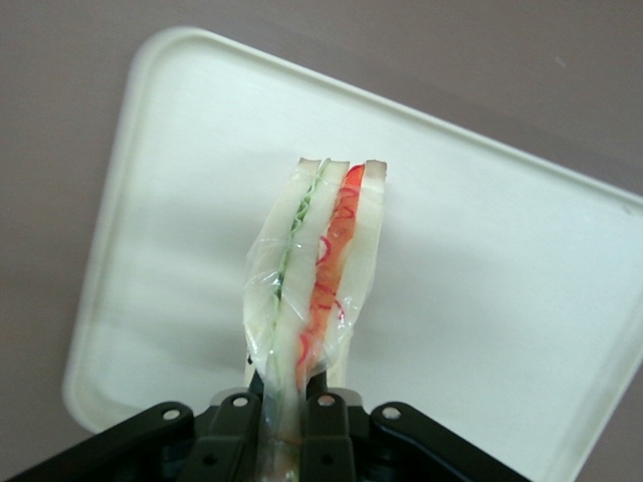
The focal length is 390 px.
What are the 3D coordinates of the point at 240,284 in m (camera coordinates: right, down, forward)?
(-0.055, 0.025, 0.256)

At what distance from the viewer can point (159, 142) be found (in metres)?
0.232

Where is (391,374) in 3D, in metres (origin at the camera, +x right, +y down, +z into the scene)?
(0.048, 0.092, 0.280)

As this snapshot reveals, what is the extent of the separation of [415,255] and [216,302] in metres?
0.136

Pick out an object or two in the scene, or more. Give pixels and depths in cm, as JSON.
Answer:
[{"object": "sandwich", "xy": [316, 265], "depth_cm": 13.8}]

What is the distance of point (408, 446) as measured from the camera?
9.7cm

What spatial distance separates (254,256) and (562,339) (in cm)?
25.4

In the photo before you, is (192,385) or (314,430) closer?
(314,430)

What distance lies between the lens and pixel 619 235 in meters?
0.269

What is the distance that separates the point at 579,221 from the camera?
264 millimetres

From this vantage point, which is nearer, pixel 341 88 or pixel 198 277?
pixel 341 88

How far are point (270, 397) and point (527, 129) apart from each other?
22.9 centimetres

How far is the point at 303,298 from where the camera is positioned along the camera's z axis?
0.434 feet

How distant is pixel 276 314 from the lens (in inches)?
5.15

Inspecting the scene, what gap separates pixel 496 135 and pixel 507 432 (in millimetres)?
224

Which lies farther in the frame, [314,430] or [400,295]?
[400,295]

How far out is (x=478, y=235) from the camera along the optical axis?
261 millimetres

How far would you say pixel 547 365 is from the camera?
0.288 meters
